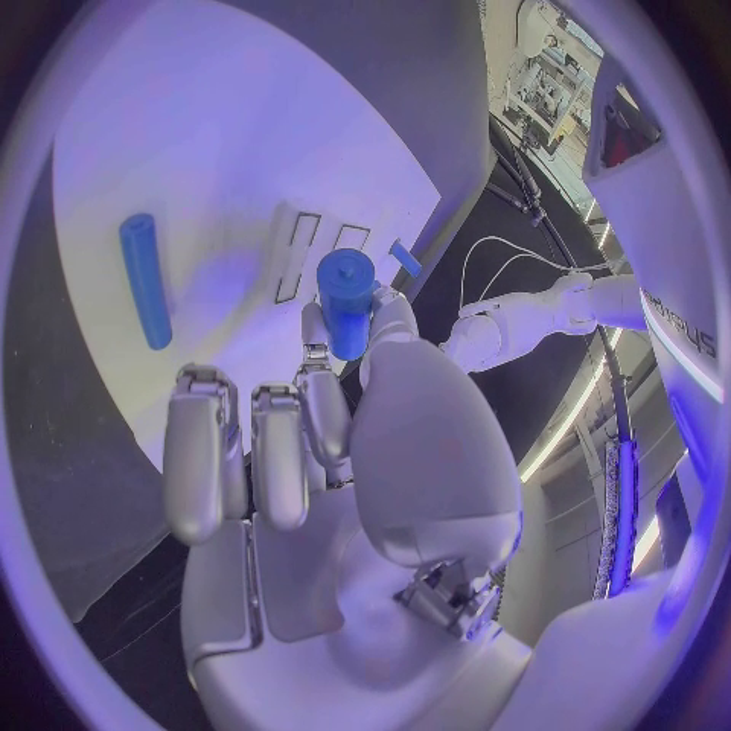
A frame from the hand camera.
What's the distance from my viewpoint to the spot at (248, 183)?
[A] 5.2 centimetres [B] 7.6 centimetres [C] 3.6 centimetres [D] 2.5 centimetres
[B]
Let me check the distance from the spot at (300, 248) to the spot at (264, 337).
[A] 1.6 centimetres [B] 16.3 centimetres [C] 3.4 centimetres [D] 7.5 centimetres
[D]
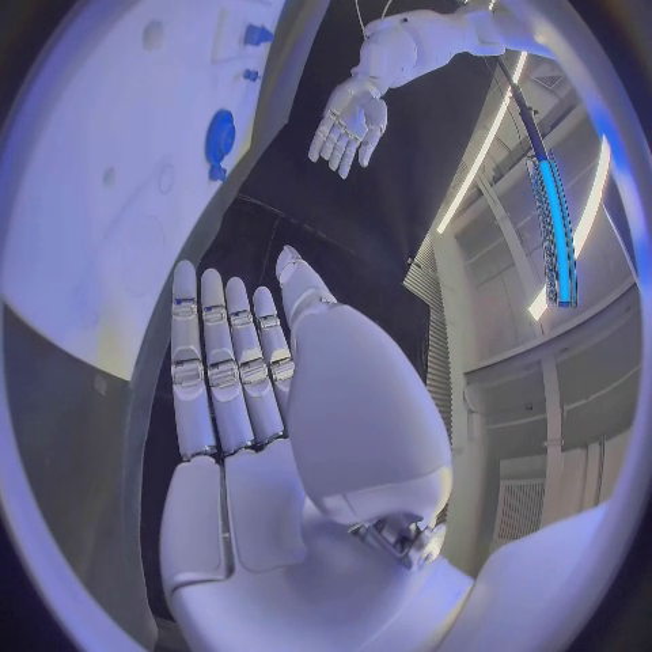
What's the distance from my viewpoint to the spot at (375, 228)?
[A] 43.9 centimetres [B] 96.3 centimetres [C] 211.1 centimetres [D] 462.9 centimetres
[B]
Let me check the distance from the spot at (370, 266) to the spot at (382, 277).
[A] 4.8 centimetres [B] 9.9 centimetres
[B]
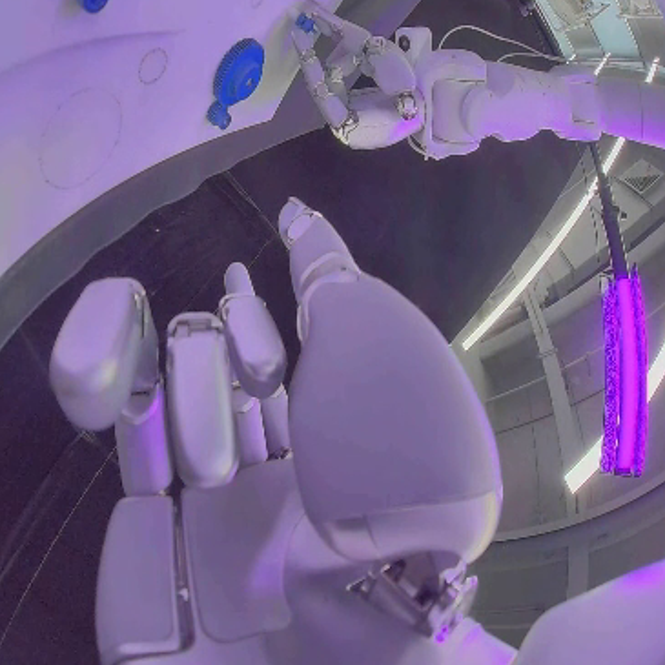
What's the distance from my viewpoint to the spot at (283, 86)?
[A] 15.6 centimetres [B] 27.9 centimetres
[B]
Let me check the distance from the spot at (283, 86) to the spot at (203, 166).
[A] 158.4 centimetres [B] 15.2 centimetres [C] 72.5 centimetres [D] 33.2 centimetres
[B]
